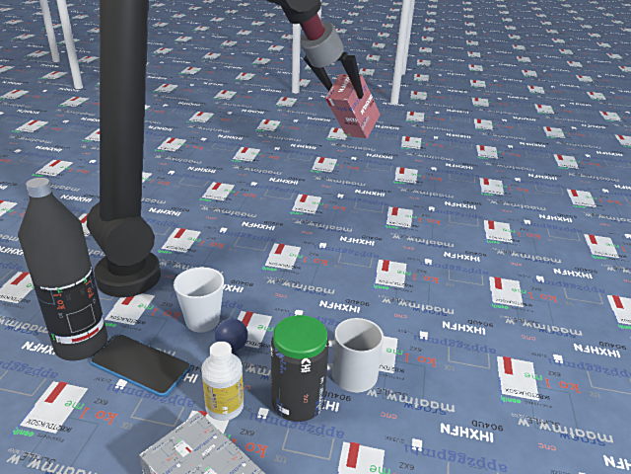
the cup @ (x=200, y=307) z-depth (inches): 36.4
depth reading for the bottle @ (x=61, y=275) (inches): 31.7
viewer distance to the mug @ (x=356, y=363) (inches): 32.8
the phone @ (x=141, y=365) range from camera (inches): 34.9
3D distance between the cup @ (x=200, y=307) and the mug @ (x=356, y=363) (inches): 11.2
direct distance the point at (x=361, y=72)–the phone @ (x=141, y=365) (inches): 69.6
